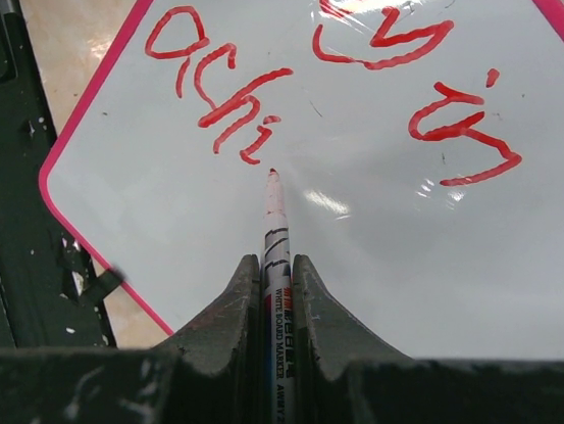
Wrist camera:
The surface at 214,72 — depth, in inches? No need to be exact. 8 in.
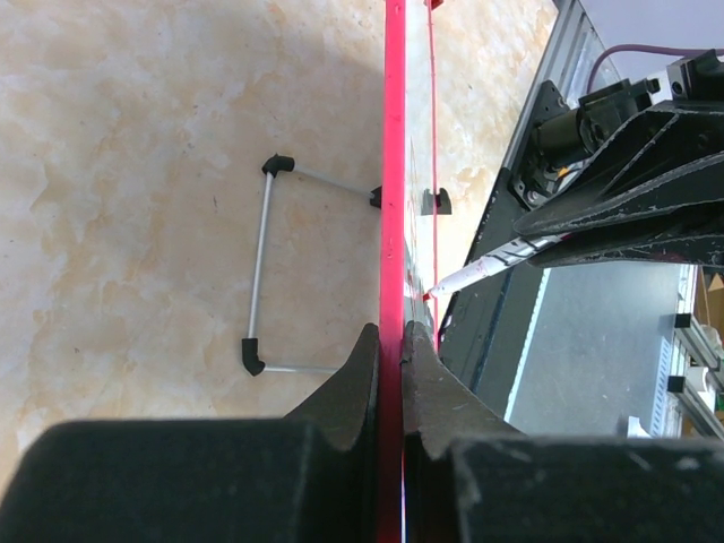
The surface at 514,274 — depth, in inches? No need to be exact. 21 in.
